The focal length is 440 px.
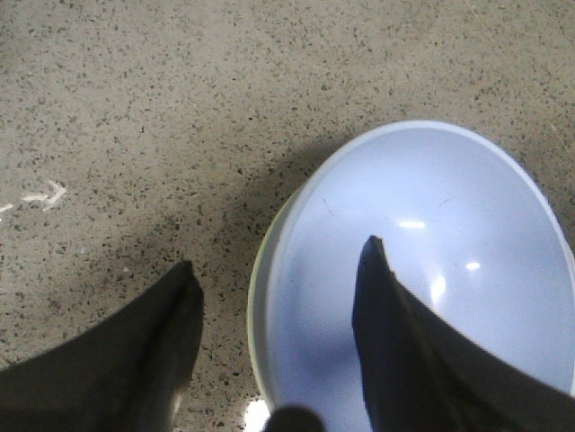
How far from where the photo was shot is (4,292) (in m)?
0.193

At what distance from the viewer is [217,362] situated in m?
0.200

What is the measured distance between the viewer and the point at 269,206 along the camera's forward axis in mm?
219

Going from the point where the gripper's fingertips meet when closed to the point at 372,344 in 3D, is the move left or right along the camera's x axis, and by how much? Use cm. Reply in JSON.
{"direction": "right", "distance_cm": 2.0}

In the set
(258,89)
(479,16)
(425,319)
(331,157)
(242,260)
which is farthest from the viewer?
(479,16)

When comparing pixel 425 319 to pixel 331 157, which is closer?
pixel 425 319

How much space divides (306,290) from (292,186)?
59 mm

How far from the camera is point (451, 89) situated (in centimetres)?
24.8

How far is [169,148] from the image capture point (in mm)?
219

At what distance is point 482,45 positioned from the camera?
0.258 m

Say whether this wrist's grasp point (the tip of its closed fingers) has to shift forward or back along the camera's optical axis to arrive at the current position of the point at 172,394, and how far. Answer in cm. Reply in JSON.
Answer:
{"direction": "back", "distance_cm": 2.5}

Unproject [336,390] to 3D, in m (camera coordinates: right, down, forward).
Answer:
(0.019, 0.075, 0.175)

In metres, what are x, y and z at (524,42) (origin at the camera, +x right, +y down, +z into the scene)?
(0.139, -0.091, 0.263)

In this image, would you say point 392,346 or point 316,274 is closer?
point 392,346

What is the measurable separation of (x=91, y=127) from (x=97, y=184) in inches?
1.14

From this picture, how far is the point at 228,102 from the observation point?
0.228 metres

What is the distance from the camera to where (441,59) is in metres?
0.252

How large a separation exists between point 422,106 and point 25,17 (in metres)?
0.210

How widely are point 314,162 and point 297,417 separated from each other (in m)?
0.145

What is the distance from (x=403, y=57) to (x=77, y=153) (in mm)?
178

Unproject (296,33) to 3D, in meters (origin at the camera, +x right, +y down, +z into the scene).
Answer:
(0.004, -0.089, 0.243)

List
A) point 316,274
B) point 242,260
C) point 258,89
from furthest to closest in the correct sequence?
1. point 258,89
2. point 242,260
3. point 316,274

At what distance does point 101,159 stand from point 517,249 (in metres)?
0.193

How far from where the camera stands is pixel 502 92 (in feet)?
0.829

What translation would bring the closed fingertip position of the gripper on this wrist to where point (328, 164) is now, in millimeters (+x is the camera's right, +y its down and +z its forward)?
(15, -45, 45)

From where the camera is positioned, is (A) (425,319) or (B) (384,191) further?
(B) (384,191)

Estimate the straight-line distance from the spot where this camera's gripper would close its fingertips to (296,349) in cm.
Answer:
5.9
